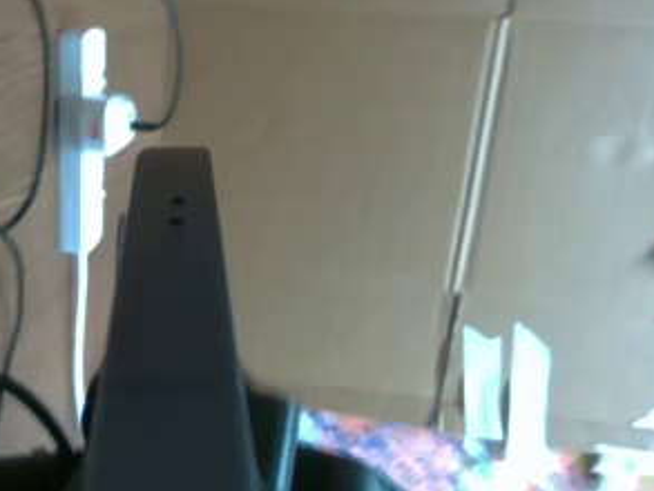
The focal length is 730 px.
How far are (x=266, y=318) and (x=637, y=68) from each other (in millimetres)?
588

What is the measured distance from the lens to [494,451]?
116.2 centimetres

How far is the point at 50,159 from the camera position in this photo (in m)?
0.60

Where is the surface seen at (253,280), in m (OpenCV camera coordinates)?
(-0.113, 0.052, 1.087)

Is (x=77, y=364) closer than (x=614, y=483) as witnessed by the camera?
Yes

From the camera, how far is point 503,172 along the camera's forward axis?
3.370 ft

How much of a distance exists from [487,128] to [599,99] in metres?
0.14

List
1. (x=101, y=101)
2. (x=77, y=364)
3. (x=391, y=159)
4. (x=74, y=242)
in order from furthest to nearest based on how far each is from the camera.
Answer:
(x=391, y=159), (x=77, y=364), (x=74, y=242), (x=101, y=101)

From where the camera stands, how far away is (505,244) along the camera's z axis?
1058 millimetres

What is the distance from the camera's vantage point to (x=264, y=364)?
1129 millimetres

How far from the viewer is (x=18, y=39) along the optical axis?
1.668ft

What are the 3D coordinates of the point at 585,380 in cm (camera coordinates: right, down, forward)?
(35.3, 18.9, 111.8)

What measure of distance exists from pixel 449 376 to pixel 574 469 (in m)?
0.23

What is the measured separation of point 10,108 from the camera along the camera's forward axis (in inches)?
20.05

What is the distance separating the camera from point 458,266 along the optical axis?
1.07 meters

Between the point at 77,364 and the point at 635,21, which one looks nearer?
the point at 77,364

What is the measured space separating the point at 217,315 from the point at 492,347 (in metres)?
1.05

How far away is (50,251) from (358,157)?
511mm

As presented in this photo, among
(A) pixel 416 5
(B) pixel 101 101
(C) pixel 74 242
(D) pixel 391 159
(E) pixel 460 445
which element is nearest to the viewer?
(B) pixel 101 101

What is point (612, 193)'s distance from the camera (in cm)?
103.2

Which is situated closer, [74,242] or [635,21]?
[74,242]

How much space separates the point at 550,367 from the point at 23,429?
0.76 meters

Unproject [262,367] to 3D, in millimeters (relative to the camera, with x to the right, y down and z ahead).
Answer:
(-104, 187, 1130)
